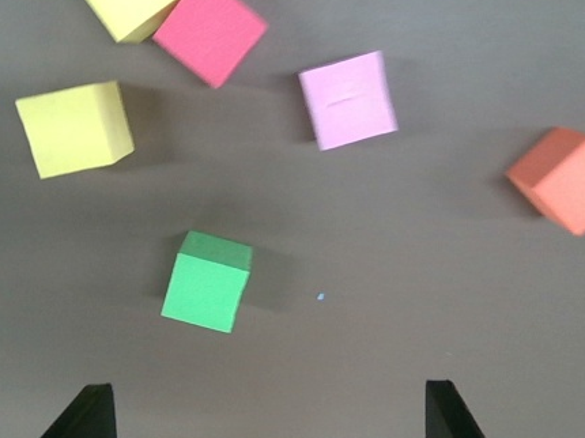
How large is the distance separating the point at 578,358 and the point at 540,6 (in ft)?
1.156

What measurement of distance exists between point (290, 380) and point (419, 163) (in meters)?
0.253

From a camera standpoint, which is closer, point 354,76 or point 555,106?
point 354,76

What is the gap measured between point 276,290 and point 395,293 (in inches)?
4.54

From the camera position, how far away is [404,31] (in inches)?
17.40

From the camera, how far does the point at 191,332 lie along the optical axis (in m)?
0.525

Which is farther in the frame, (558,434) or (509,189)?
(558,434)

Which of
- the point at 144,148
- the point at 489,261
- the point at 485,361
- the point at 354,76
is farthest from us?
the point at 485,361

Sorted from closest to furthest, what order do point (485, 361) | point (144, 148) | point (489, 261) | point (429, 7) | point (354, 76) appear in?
point (354, 76)
point (429, 7)
point (144, 148)
point (489, 261)
point (485, 361)

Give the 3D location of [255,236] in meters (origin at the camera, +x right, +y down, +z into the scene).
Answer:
(-0.035, 0.015, 0.496)

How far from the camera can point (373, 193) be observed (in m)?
0.485

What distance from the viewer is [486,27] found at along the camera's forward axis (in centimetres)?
44.1

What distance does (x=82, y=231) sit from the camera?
1.617 ft

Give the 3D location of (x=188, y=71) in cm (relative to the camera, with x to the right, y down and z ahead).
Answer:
(-9.0, -12.8, 45.2)

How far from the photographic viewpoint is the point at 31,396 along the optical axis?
54.2cm

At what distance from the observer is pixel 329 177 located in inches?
18.89

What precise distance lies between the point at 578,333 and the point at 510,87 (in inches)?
10.40

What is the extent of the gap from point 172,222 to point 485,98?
30.5 centimetres

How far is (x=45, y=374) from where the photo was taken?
1.757 feet

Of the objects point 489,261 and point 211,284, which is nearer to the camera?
point 211,284

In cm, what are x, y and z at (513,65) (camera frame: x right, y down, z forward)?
(19.4, -13.5, 45.1)

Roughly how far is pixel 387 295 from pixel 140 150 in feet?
0.882

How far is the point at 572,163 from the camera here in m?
0.419
